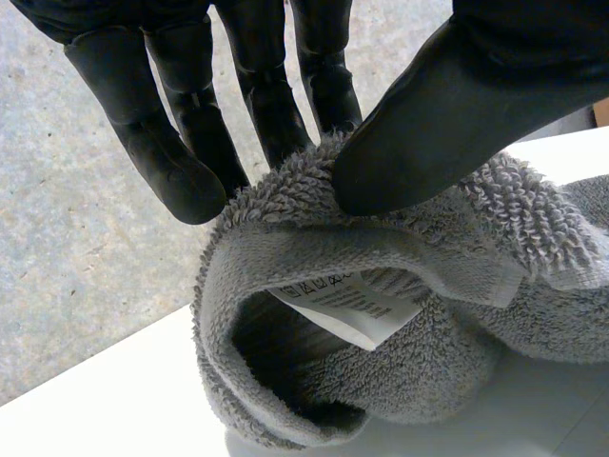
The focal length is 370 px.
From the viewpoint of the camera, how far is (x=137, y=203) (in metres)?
0.580

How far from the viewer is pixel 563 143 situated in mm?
636

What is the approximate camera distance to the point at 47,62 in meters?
0.521

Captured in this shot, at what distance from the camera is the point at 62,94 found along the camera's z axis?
53.1 centimetres

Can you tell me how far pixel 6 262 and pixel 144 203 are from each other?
195 mm

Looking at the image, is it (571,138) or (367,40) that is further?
(367,40)

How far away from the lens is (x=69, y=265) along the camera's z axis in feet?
1.776

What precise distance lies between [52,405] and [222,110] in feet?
1.589

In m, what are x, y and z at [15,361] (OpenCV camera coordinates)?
(-0.403, 0.180, 0.515)

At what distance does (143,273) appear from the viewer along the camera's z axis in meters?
0.587

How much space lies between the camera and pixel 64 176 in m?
0.535

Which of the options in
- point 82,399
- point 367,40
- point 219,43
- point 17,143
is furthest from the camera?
point 367,40

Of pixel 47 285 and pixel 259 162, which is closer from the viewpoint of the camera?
pixel 47 285

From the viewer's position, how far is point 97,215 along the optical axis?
55.5cm

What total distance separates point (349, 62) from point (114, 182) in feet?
1.637

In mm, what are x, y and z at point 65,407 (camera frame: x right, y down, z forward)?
(-273, 201, 421)

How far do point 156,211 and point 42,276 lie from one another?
0.590 ft

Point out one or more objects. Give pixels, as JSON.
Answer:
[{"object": "white care label", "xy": [357, 299]}]
